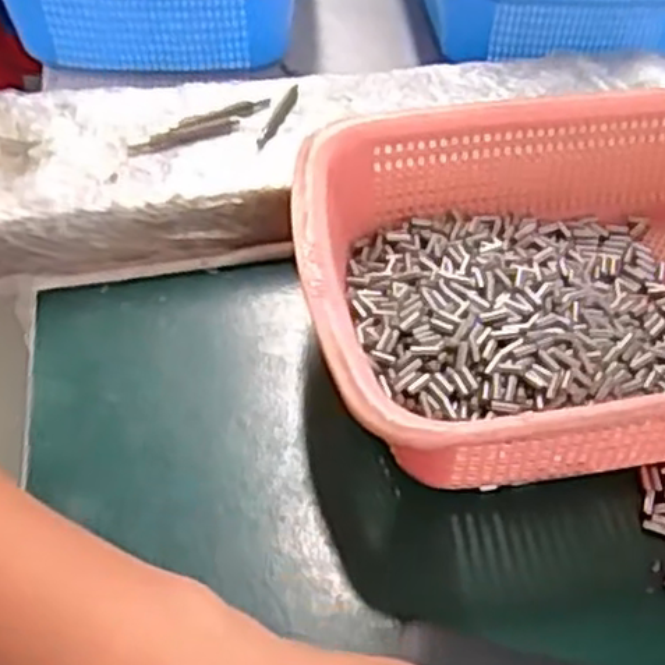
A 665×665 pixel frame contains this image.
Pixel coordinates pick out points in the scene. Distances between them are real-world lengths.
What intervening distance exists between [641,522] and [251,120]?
0.306 meters

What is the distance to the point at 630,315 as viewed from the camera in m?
0.473

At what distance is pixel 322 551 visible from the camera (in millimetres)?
401

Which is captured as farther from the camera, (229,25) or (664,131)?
(229,25)

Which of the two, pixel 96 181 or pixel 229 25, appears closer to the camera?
pixel 96 181

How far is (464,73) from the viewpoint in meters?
0.588

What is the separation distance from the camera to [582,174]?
1.737ft

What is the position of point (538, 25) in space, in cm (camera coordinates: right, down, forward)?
(13.8, -20.3, 63.2)

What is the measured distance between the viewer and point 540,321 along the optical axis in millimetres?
439

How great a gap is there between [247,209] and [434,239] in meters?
0.099

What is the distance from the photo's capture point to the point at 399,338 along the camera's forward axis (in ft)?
1.468

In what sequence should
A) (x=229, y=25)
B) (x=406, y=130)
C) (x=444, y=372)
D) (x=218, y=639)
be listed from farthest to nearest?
(x=229, y=25), (x=406, y=130), (x=444, y=372), (x=218, y=639)

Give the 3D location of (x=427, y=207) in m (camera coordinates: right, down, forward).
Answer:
(0.053, -0.068, 0.524)

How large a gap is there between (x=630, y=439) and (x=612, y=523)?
0.043 m

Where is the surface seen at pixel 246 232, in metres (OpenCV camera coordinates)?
(-0.044, -0.052, 0.518)

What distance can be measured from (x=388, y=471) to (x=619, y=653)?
0.426 feet

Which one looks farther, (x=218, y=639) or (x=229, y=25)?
(x=229, y=25)

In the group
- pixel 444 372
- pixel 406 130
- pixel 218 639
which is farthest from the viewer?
pixel 406 130

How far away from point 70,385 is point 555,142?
281 mm

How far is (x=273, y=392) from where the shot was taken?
18.16 inches

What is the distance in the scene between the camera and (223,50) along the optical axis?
0.625 meters

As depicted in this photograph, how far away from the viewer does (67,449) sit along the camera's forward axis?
0.437 m

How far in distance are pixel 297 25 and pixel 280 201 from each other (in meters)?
0.246
